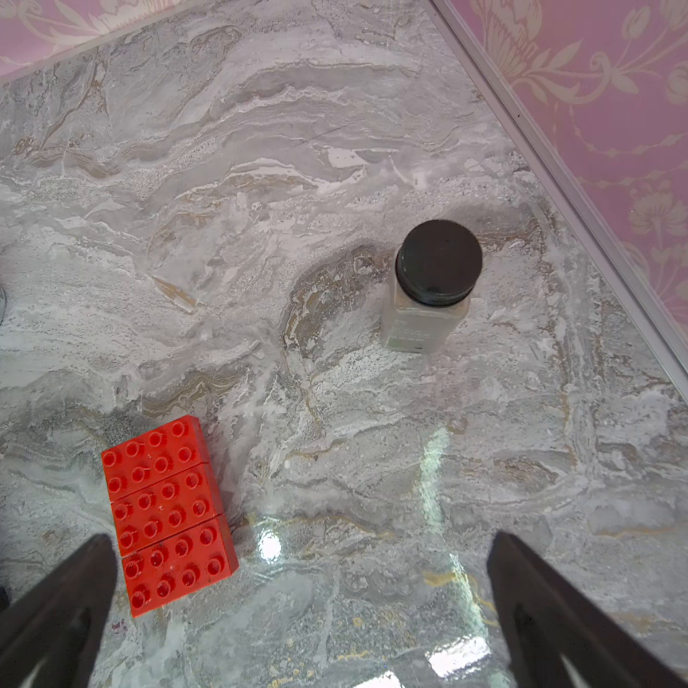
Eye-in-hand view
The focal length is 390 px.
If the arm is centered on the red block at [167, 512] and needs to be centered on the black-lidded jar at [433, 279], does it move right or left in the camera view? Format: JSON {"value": "right"}
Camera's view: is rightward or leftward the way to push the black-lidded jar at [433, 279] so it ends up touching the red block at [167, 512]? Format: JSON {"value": "leftward"}
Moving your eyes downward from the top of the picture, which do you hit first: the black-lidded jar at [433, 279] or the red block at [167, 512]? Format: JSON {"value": "the black-lidded jar"}
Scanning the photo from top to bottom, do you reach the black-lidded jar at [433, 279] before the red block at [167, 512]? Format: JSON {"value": "yes"}
